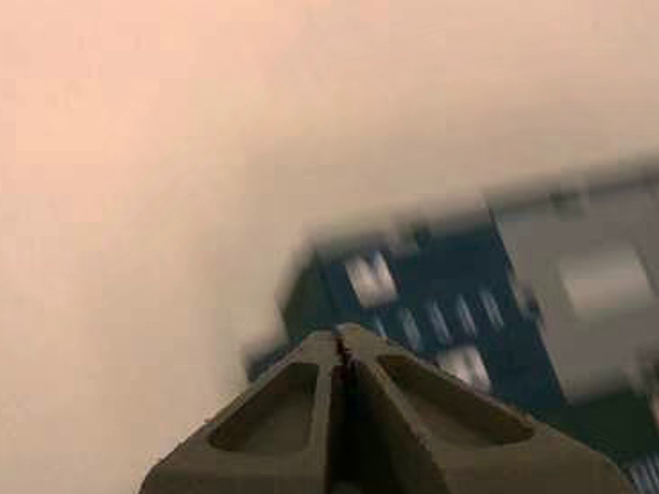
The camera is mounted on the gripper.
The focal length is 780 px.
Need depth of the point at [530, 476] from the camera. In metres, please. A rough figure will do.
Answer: About 0.08 m.
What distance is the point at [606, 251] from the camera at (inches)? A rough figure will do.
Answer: About 17 in.
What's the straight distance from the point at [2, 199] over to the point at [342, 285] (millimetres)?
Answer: About 216 mm.
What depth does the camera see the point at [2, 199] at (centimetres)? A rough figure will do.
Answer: About 45 cm.
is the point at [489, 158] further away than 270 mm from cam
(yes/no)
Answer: Yes.
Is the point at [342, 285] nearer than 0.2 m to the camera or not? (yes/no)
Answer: No.
